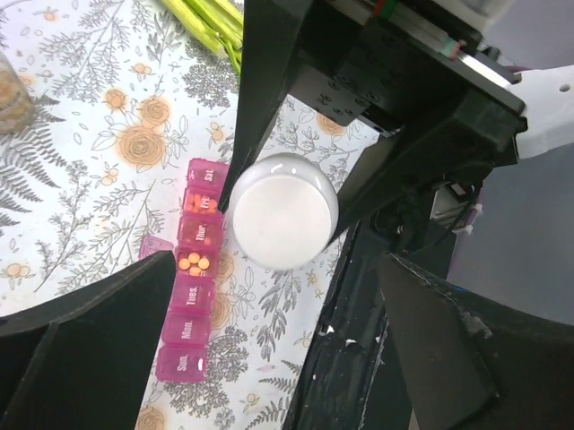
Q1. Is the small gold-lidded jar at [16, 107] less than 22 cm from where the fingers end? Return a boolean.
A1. False

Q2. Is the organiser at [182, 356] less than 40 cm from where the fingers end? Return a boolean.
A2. True

